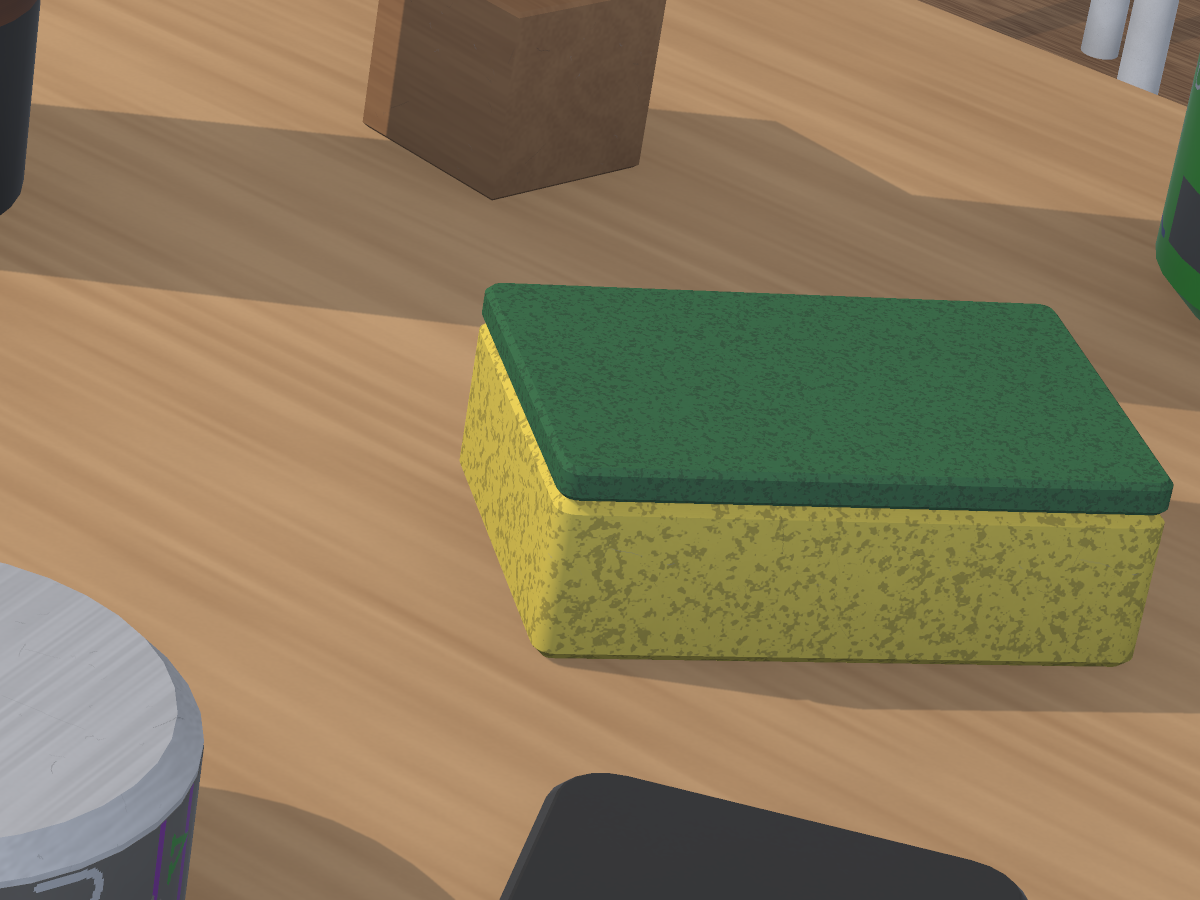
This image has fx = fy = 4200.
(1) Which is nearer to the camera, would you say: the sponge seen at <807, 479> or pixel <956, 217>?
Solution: From the camera's viewpoint, the closer of the sponge seen at <807, 479> and pixel <956, 217> is the sponge seen at <807, 479>.
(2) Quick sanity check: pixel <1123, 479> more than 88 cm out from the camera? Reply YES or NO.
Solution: NO
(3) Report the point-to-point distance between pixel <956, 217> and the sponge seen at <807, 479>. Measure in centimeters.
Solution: Going straight from pixel <956, 217> to the sponge seen at <807, 479> covers 20.0 cm.
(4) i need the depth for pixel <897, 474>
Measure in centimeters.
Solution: Pixel <897, 474> is at a depth of 66.5 cm.
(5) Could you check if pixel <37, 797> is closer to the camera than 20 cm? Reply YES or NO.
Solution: NO
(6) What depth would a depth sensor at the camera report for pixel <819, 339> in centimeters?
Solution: The camera's distance to pixel <819, 339> comes out to 70.6 cm.
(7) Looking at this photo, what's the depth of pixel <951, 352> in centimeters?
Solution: In this image, the depth of pixel <951, 352> is roughly 70.9 cm.
